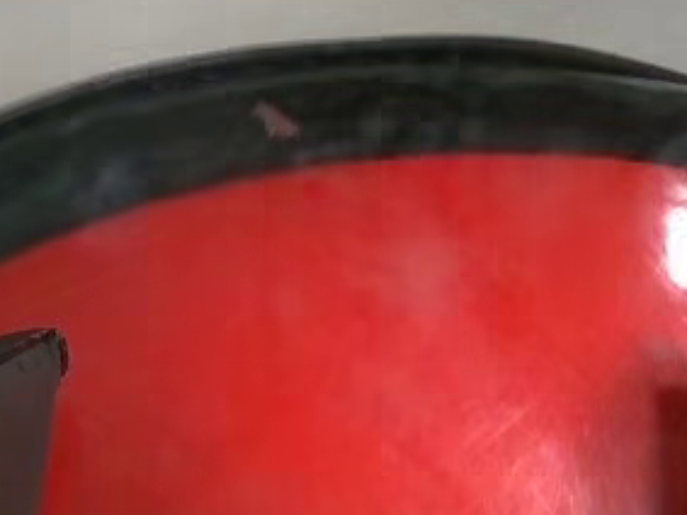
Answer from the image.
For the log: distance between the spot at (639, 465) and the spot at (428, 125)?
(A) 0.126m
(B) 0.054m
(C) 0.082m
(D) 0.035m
(B) 0.054m
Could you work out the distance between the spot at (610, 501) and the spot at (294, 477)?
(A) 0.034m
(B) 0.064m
(A) 0.034m
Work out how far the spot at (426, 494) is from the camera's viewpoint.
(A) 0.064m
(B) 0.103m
(B) 0.103m
